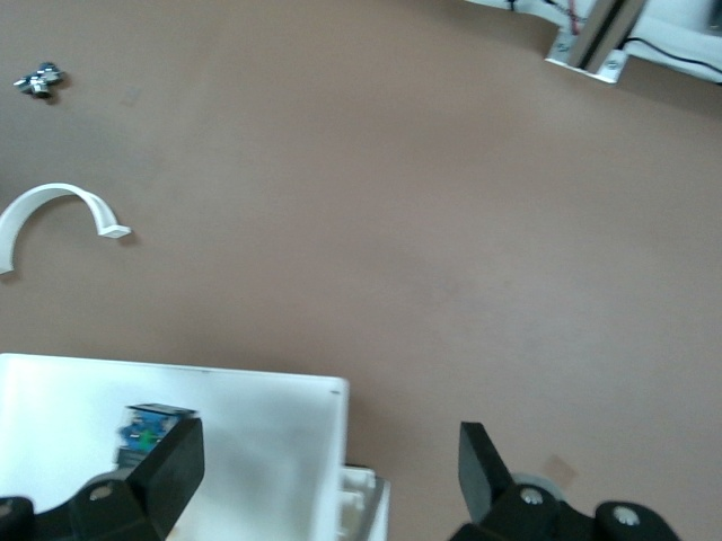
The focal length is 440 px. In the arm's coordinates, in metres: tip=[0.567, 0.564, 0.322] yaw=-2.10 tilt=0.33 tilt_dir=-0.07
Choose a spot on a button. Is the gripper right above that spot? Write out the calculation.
Button: at (147, 426)
Spot straight below the gripper: (396, 378)
Offset right in the image ≈ -0.137 m
Offset up in the image ≈ -0.015 m
Image right, in the arm's axes = (cos(yaw), sin(yaw)) = (cos(-2.10), sin(-2.10)) = (-0.505, -0.863)
Image up, in the arm's axes = (-sin(yaw), cos(yaw)) = (0.863, -0.505)
Move = offset right × image right + offset up × image up = -0.137 × (-0.505, -0.863) + (-0.015) × (0.863, -0.505) = (0.056, 0.126) m
Goal = tip + move = (0.567, 0.564) + (0.056, 0.126) = (0.623, 0.690) m
Length of the move = √(0.056² + 0.126²) = 0.138 m
Lined up (within 0.02 m)? 0.138 ≥ 0.02, so no
